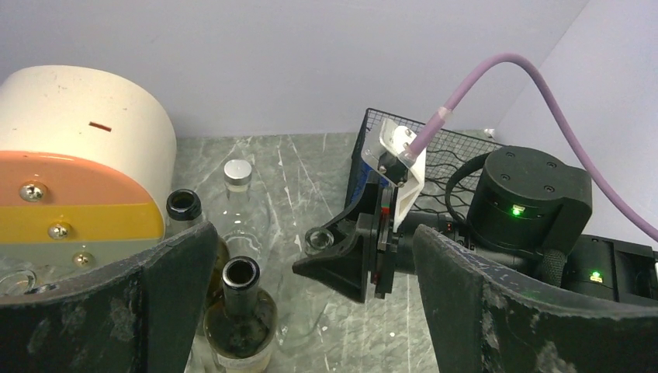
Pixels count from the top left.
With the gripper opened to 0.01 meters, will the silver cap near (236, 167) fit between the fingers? no
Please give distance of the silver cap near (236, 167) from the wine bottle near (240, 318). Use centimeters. 17.5 centimeters
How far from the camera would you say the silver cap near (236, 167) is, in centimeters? 40.2 centimeters
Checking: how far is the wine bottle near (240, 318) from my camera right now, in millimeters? 308 millimeters
